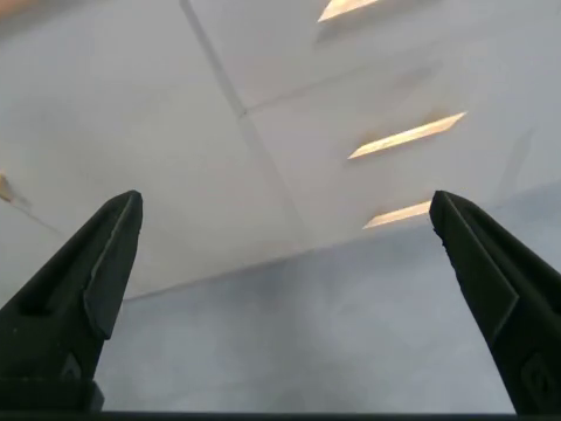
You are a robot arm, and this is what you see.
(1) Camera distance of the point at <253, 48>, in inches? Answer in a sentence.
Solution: Looking through the camera, the point at <253, 48> is about 15.6 in away.
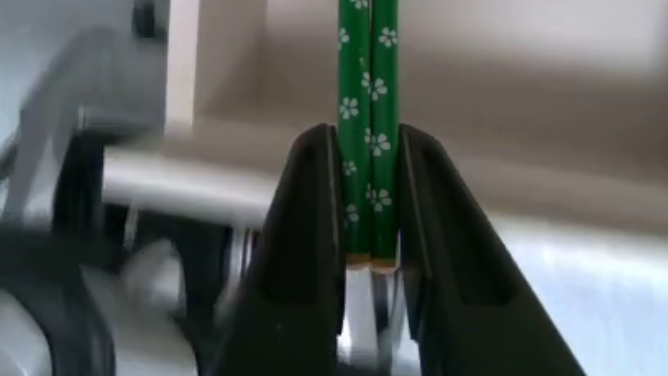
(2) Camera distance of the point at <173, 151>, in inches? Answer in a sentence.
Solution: Looking through the camera, the point at <173, 151> is about 12.0 in away.
